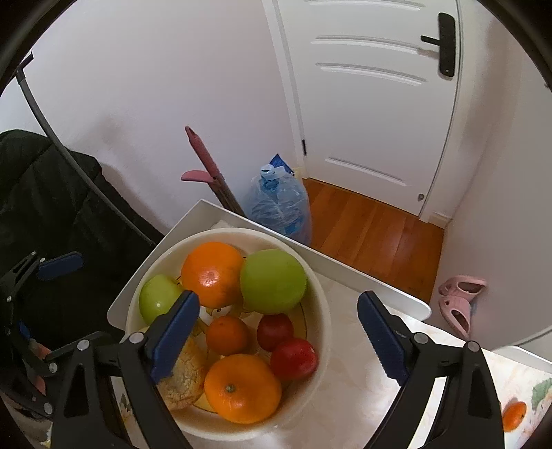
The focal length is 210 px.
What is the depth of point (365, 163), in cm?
101.3
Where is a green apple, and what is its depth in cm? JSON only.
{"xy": [272, 279], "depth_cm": 14.5}
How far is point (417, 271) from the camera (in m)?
0.88
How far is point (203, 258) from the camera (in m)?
0.17
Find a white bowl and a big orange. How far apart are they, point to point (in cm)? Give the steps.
White bowl: at (321, 331), depth: about 14.3 cm
Big orange: at (212, 274), depth: about 16.4 cm
Difference in the image plane: about 9.4 cm
Depth difference = 16.4 - 14.3 = 2.1 cm
Distance = sqrt(difference in the image plane^2 + depth difference^2) = sqrt(9.4^2 + 2.1^2) = 9.6 cm
